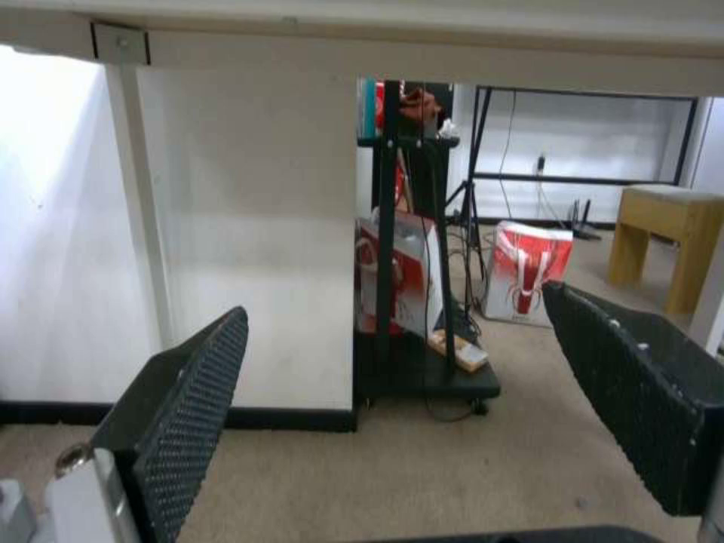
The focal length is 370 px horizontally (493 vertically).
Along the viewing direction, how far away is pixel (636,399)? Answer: 3.1 inches, roughly.
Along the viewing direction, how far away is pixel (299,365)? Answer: 36.5 inches, roughly.
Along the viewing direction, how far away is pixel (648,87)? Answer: 25.9 inches, roughly.
